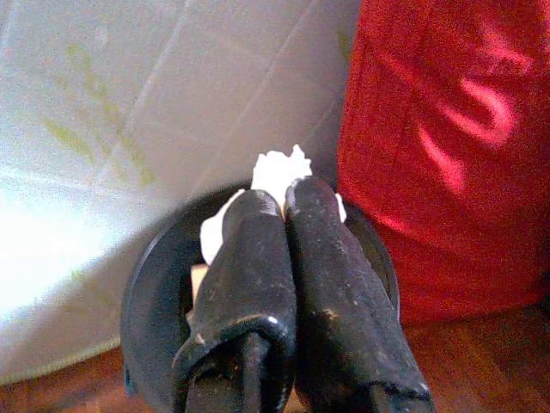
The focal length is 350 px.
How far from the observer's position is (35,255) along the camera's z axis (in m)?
0.457

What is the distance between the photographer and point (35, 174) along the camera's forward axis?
376 mm

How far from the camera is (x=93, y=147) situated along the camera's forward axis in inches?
14.90

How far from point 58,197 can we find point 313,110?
33.0 centimetres

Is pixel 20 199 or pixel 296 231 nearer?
pixel 296 231

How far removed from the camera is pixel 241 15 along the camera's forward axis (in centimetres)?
33.7

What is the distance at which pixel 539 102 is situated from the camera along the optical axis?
0.273m

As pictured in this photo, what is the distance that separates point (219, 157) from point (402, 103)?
0.237 m

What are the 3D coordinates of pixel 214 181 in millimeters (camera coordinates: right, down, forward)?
(-80, -31, 475)

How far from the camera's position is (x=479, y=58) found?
0.255m

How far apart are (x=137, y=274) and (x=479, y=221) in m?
0.403

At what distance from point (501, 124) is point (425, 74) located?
7.9cm

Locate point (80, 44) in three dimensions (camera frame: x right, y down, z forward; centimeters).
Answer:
(-17.0, -14.1, 30.4)

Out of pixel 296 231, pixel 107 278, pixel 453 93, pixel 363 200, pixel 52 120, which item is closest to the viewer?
pixel 296 231

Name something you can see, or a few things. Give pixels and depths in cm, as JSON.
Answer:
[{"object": "crumpled white paper wad", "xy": [277, 169], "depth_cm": 10.1}]

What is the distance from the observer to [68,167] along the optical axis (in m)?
0.384

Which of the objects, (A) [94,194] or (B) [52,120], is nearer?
(B) [52,120]

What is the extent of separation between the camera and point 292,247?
0.231 feet
